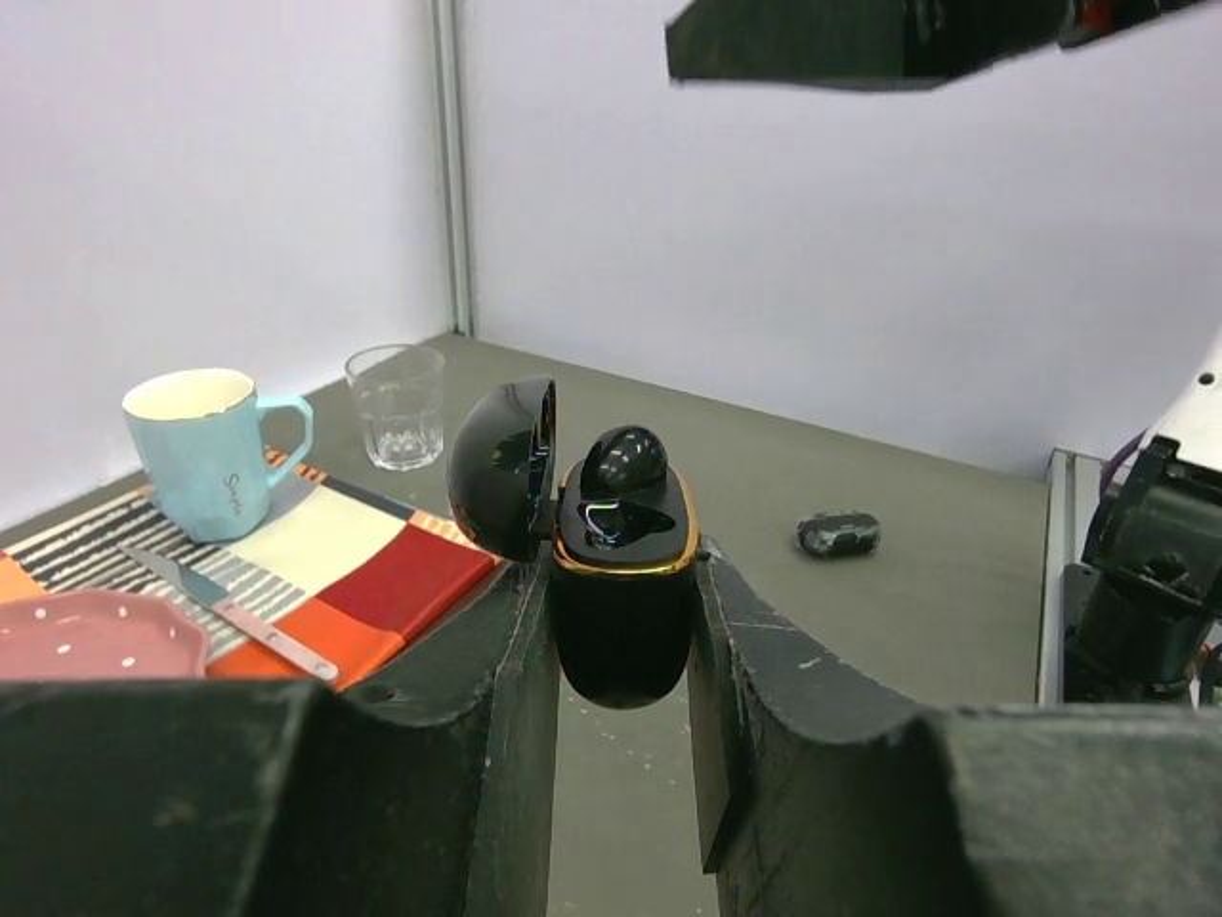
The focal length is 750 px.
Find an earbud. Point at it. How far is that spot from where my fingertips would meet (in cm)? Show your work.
Where the fingertips would meet: at (625, 556), depth ≈ 14.9 cm
Earbud: at (625, 459), depth ≈ 13.1 cm
Ahead = object depth - fingertip depth = 13.1 - 14.9 = -1.8 cm
Right of the fingertips ≈ 0.0 cm
Down from the fingertips ≈ -1.9 cm
Total distance = √(ahead² + right² + down²) = √((-1.8)² + 0.0² + (-1.9)²) = 2.6 cm
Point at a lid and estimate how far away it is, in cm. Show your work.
Location: (503, 453)
Opposite edges: (449, 464), (552, 470)
Span in pixels = √((552 - 449)² + (470 - 464)²) = 103 px
Actual span ≈ 1.6 cm
Distance = focal length × actual span / span in pixels = 750 × 1.6 / 103 = 11.7 cm
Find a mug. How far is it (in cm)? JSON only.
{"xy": [193, 419], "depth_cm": 49.0}
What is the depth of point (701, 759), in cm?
10.7
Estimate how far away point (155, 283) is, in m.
0.646
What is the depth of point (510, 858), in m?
0.075
